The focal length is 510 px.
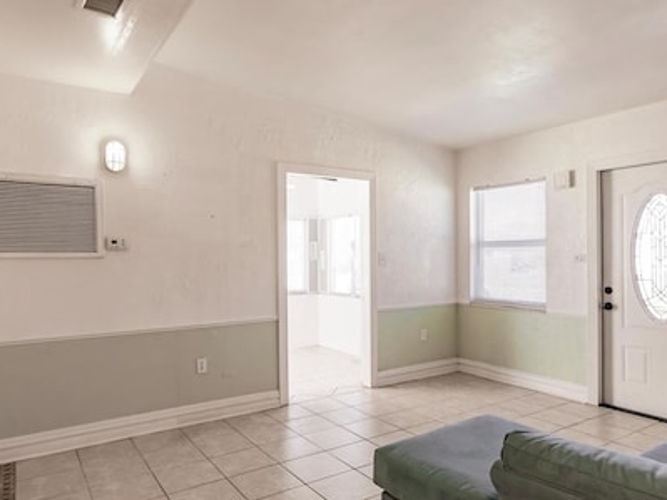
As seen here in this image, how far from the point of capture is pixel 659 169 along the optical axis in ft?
12.6

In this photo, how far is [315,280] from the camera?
7.32 m

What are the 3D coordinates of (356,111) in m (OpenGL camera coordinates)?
(0.22, 1.26, -4.57)

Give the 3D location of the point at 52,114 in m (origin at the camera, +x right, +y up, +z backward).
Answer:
(-1.89, 0.92, -3.50)

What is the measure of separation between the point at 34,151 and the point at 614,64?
12.6 feet

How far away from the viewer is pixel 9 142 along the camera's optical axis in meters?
3.36

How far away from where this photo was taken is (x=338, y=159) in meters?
4.72

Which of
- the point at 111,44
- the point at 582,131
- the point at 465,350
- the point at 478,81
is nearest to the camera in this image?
the point at 111,44

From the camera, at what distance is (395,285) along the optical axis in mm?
5154

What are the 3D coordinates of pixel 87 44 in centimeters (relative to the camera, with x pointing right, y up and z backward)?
(-140, 117, -294)

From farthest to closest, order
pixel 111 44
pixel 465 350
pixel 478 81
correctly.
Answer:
pixel 465 350, pixel 478 81, pixel 111 44

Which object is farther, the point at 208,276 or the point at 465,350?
the point at 465,350

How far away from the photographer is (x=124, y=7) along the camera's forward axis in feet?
8.34

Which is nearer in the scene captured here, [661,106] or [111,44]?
[111,44]

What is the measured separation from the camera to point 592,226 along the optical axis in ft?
13.9

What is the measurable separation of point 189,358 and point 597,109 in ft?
12.5

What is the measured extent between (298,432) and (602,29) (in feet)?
10.8

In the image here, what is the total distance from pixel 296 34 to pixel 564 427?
334 centimetres

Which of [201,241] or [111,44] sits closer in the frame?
[111,44]

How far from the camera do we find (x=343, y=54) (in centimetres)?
338

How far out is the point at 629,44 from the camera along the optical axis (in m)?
2.95

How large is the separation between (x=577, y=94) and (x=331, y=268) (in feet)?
13.2

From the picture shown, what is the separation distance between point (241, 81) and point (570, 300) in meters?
3.36
